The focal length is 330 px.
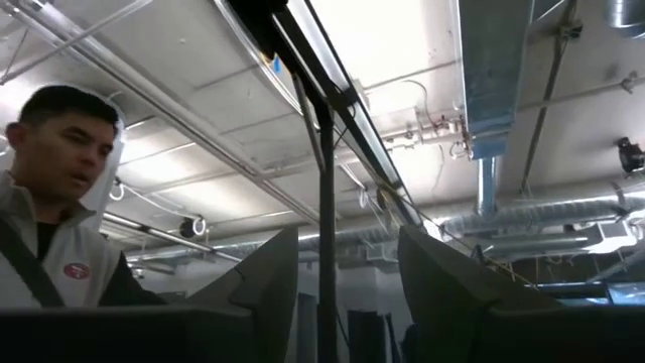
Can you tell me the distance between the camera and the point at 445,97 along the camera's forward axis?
9.785 ft

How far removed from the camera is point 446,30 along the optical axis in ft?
7.792

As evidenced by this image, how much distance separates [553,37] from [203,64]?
273.7 cm

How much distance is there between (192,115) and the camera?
3.116m

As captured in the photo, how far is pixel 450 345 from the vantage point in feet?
0.243

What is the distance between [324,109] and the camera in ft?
3.710

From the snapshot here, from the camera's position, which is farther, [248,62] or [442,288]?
[248,62]

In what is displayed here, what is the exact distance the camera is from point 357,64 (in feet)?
8.654

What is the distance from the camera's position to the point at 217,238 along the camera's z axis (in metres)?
5.558

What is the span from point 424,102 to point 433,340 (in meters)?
3.195

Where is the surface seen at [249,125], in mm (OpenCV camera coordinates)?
(-714, -593, 3324)

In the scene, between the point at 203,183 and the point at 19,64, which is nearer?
the point at 19,64

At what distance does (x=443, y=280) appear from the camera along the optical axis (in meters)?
0.076

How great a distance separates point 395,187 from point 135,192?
11.132ft

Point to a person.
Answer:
(60, 202)

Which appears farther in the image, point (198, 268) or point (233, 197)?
point (198, 268)

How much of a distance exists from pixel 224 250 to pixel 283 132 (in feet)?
9.554

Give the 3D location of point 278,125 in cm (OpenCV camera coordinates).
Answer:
(-42.1, -59.9, 336.2)
